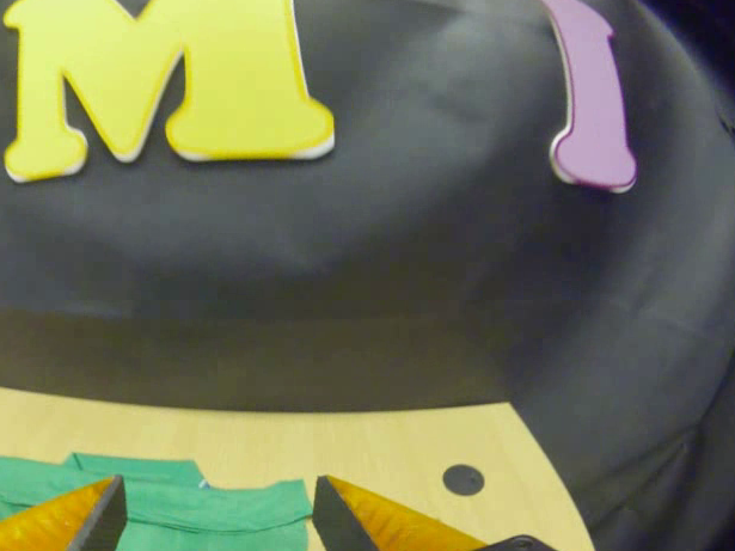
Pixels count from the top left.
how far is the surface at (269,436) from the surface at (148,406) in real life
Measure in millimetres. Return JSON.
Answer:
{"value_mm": 176}
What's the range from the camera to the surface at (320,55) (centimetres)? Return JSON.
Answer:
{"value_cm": 29.7}
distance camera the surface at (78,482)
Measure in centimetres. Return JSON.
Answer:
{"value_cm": 26.0}
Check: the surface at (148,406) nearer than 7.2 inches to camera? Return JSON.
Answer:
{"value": false}
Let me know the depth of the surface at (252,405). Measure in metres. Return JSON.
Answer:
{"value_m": 0.450}
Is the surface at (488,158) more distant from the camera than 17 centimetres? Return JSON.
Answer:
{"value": true}
